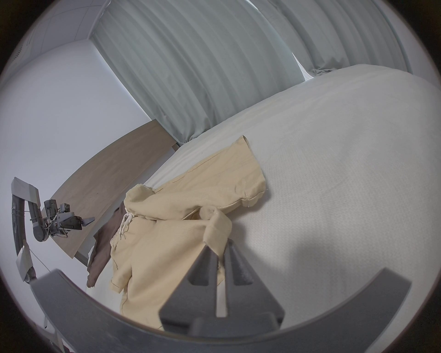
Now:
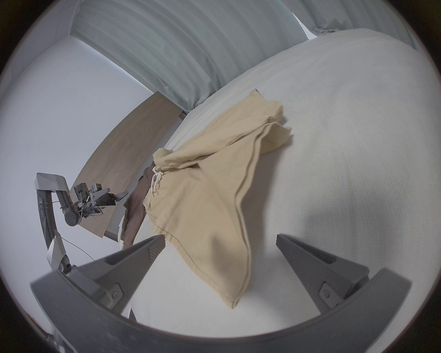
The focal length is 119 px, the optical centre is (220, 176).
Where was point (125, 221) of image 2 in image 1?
[93, 253]
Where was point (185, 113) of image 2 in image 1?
[178, 145]
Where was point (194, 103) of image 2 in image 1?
[188, 137]
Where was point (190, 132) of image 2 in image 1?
[173, 170]
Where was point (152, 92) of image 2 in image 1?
[150, 118]
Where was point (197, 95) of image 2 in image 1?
[192, 129]
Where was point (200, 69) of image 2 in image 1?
[198, 104]
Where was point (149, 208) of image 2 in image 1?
[114, 251]
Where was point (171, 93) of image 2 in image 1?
[168, 123]
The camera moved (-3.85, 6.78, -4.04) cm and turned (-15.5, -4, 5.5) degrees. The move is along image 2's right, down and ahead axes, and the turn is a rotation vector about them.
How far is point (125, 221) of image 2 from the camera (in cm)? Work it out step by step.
In image 1: (93, 253)
Lens distortion: too large to triangulate
Estimated depth ≈ 45.6 cm
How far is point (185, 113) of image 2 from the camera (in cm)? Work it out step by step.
In image 1: (178, 145)
Lens distortion: too large to triangulate
Estimated depth ≈ 132.1 cm
